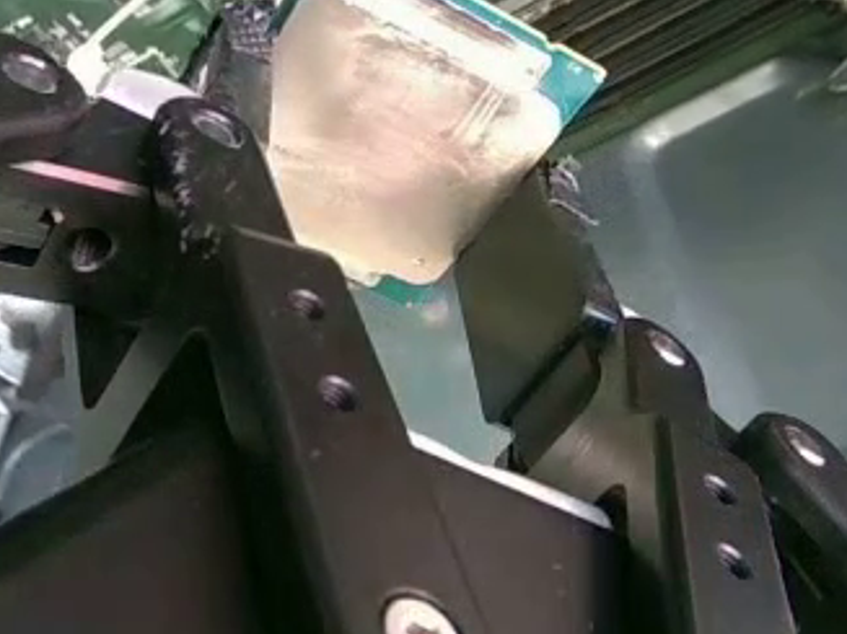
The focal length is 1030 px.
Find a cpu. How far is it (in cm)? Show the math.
Location: (405, 146)
Edge pixels: (271, 55), (510, 190)
Apparent size = sqrt((510 - 271)**2 + (190 - 55)**2) = 274 px
Physical size ~ 4.1 cm
Distance = focal length * physical size / apparent size = 1030 * 4.1 / 274 = 15.4 cm
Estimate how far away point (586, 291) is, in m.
0.129
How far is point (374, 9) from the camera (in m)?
0.136
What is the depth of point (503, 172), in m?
0.150
